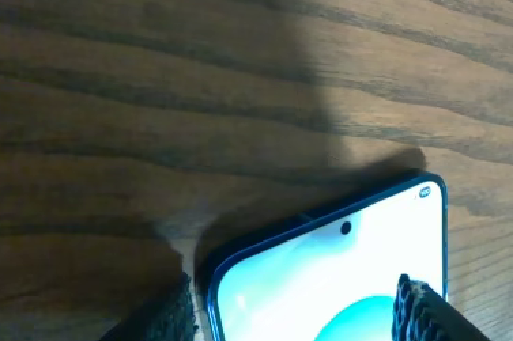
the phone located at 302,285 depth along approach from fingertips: 1cm
